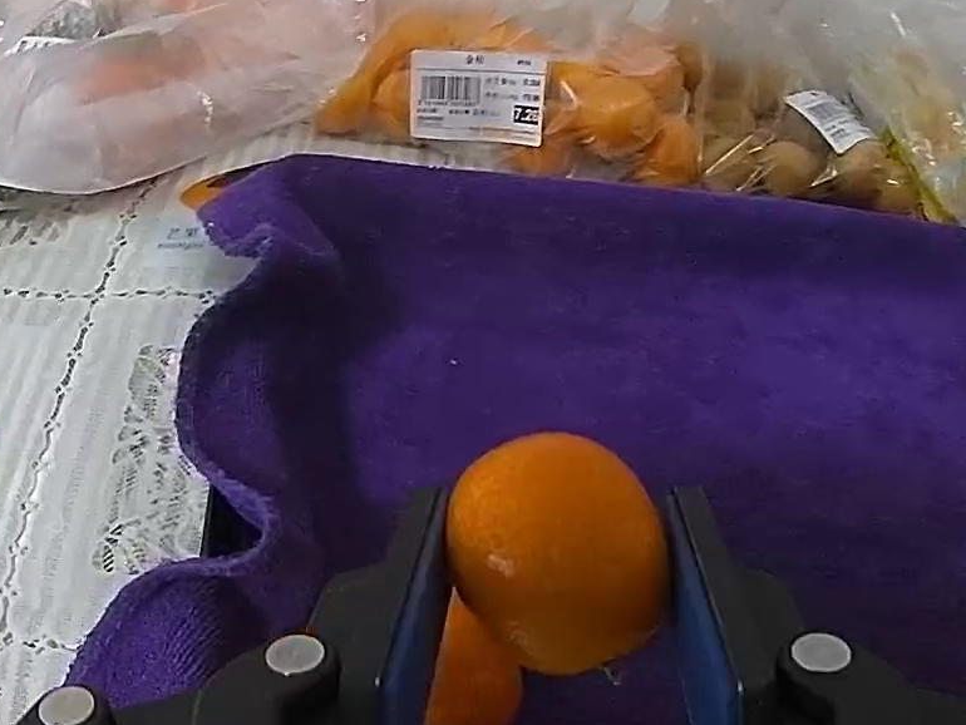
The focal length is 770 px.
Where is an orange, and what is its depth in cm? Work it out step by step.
Pixel: (555, 538)
Opposite edges: (462, 600), (653, 504)
Size in the image = √((653 − 462)² + (600 − 504)²) = 214 px
Actual size ≈ 3.0 cm
Distance from the camera = focal length × actual size ÷ size in the image = 770 × 3.0 ÷ 214 = 10.8 cm
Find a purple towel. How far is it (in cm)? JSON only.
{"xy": [785, 356], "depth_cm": 26.0}
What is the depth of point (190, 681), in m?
0.118
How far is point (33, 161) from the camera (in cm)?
21.9
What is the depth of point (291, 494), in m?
0.161
